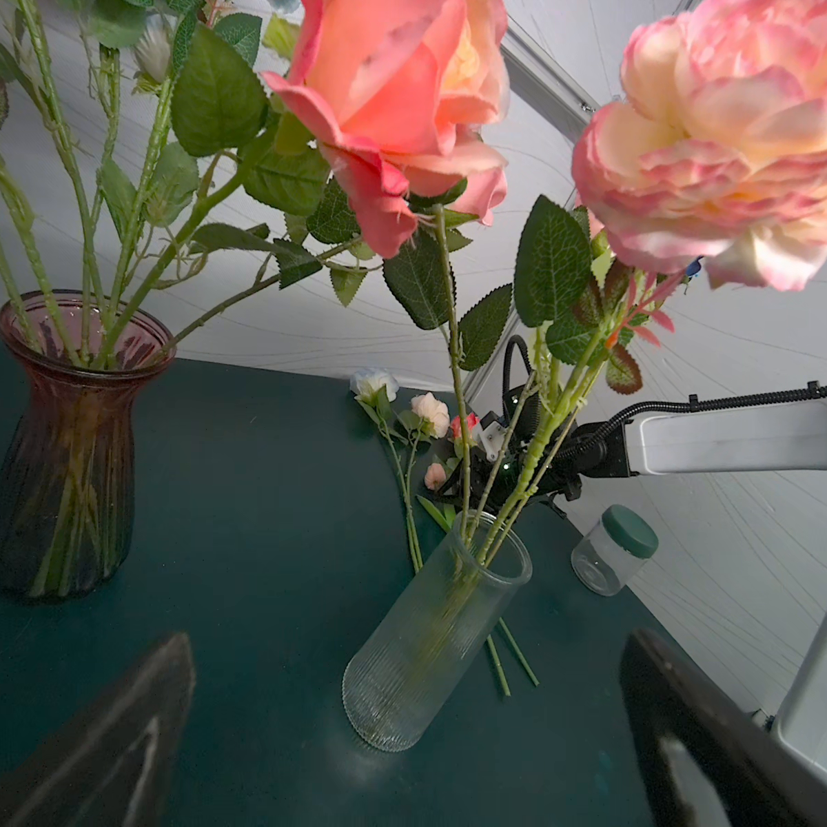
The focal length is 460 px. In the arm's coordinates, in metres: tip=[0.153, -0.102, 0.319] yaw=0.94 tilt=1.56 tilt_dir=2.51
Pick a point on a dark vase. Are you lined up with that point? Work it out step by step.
Dark vase: pixel (64, 465)
Where the gripper would land if lowered vertically: below the picture
Offset right in the picture ≈ -0.171 m
Offset up in the picture ≈ 0.206 m
Picture right, in the arm's axes = (cos(yaw), sin(yaw)) = (cos(0.94), sin(0.94)) = (0.590, 0.808)
Picture up, in the arm's axes = (-sin(yaw), cos(yaw)) = (-0.808, 0.590)
Move = offset right × picture right + offset up × picture up = -0.171 × (0.590, 0.808) + 0.206 × (-0.808, 0.590) = (-0.267, -0.017) m
Goal = tip + move = (0.153, -0.102) + (-0.267, -0.017) = (-0.114, -0.119) m
Length of the move = √((-0.267)² + (-0.017)²) = 0.268 m
Lined up (within 0.02 m)? 0.268 ≥ 0.02, so no
